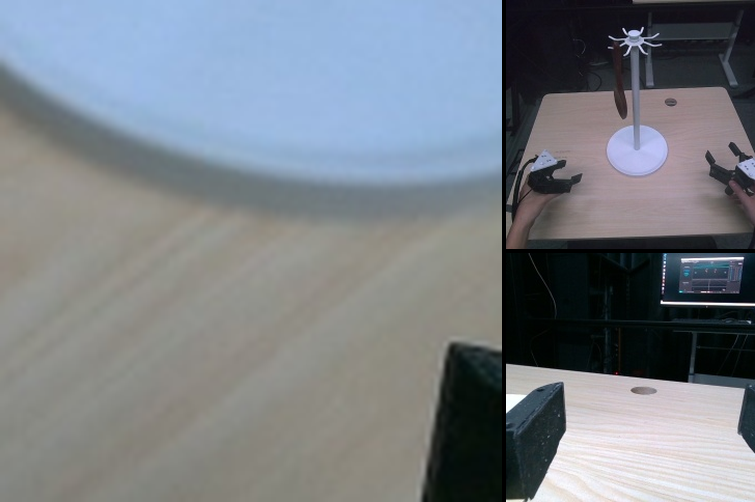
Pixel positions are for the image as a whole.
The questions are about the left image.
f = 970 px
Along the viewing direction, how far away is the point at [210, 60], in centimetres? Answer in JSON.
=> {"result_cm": 24.7}
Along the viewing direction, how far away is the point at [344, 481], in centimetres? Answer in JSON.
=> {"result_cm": 18.8}
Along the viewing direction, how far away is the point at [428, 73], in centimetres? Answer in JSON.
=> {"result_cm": 26.2}
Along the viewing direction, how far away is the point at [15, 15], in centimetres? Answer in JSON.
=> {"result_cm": 24.2}
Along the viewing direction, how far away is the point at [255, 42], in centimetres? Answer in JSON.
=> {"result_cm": 25.6}
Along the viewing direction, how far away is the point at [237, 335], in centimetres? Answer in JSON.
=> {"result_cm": 20.6}
